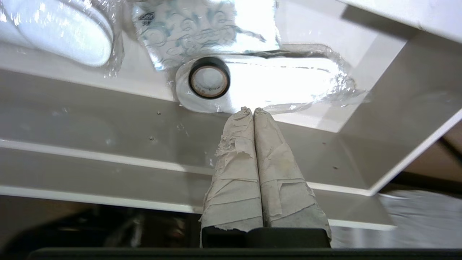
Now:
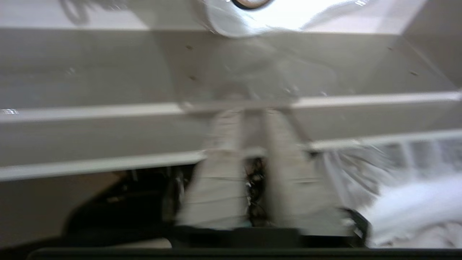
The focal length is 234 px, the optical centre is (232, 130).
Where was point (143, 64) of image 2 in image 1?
[117, 121]
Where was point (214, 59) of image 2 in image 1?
[174, 127]
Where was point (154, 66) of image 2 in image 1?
[124, 124]
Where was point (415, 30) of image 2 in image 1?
[348, 133]
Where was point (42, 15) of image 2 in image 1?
[53, 71]
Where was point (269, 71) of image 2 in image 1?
[215, 145]
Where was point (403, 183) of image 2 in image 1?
out of view
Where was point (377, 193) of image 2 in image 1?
out of view
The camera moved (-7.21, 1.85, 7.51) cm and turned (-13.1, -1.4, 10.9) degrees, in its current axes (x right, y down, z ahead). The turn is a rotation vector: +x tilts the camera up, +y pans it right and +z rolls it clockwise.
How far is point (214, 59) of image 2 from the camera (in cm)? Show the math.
Match in image 1: (174, 127)
Lens distortion: small
Corrected for the turn = (174, 127) rotated by (13.1, 1.4, -10.9) degrees = (174, 84)
Shift in x = 174 - 214 = -40 px
Pixels from centre = 174 - 232 = -58 px
Depth = (focal length × move right - pixels from centre × move ahead) / shift = (234 × (-7.21) - (-58) × 7.51) / (-40) = (-1687.14 - (-435.58)) / (-40) = -1251.56 / (-40) = 31.3 cm
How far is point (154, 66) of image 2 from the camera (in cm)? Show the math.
Match in image 1: (124, 124)
Lens distortion: small
Corrected for the turn = (124, 124) rotated by (13.1, 1.4, -10.9) degrees = (124, 91)
Shift in x = 124 - 154 = -30 px
Pixels from centre = 124 - 232 = -108 px
Depth = (focal length × move right - pixels from centre × move ahead) / shift = (234 × (-7.21) - (-108) × 7.51) / (-30) = (-1687.14 - (-811.08)) / (-30) = -876.06 / (-30) = 29.2 cm
